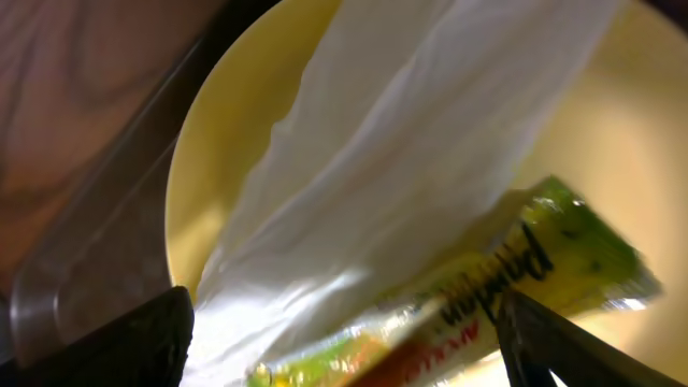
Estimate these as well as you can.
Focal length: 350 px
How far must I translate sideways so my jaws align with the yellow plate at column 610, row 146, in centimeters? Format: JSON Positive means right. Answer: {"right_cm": 8.3}
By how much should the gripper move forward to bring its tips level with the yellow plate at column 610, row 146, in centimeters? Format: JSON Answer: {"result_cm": 3.2}
